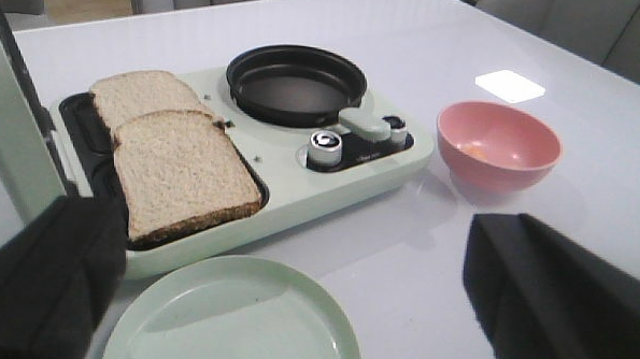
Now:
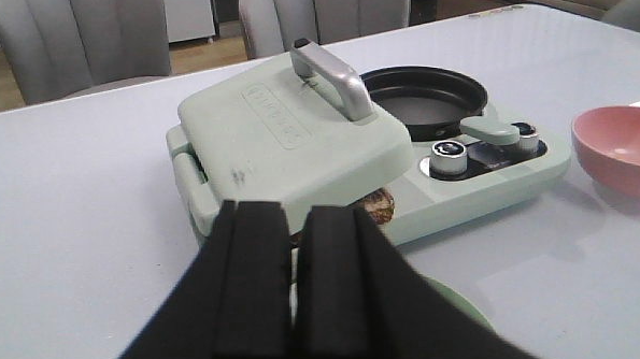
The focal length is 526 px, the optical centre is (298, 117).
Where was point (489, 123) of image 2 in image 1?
[365, 116]
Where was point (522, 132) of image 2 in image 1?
[393, 126]
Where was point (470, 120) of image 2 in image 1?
[348, 113]
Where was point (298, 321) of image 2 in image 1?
on the gripper
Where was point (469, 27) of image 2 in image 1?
[358, 1]
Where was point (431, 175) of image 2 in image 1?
[308, 166]
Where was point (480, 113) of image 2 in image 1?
[358, 103]
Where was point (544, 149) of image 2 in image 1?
[411, 143]
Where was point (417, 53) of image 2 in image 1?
[307, 25]
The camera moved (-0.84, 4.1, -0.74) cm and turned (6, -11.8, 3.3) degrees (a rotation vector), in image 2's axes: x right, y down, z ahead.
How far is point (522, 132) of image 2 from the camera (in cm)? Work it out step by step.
Same point in image 1: (393, 126)
Lens distortion: small
With the camera's turn undone = (393, 126) rotated by (-6, 11.8, -3.3) degrees = (514, 175)
Disparity in y = 175 - 132 = 43 px
Pixels from centre = 175 - 117 = 58 px
Depth = (focal length · move down - pixels from centre · move ahead) / disparity = (526 · 4.1 - 58 · (-0.74)) / 43 = (2156.6 - (-42.92)) / 43 = 2199.52 / 43 = 51.2 cm
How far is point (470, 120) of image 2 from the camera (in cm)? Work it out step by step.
Same point in image 1: (348, 113)
Lens distortion: small
With the camera's turn undone = (348, 113) rotated by (-6, 11.8, -3.3) degrees = (463, 163)
Disparity in y = 163 - 120 = 43 px
Pixels from centre = 163 - 117 = 46 px
Depth = (focal length · move down - pixels from centre · move ahead) / disparity = (526 · 4.1 - 46 · (-0.74)) / 43 = (2156.6 - (-34.04)) / 43 = 2190.64 / 43 = 50.9 cm
